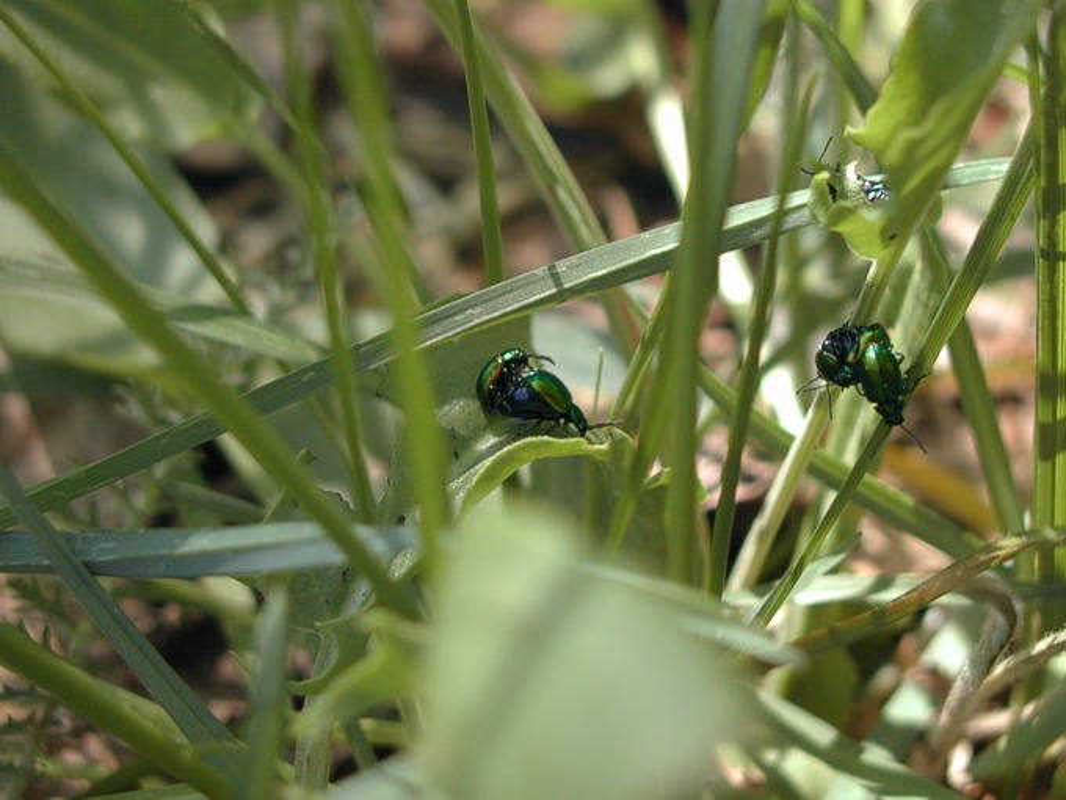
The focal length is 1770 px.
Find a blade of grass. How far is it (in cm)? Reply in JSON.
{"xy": [754, 361], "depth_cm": 14.1}
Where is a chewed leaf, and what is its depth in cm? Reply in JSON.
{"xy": [850, 210], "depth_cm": 13.5}
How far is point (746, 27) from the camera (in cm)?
13.1
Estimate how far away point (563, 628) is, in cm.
9.6
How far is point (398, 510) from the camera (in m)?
0.151
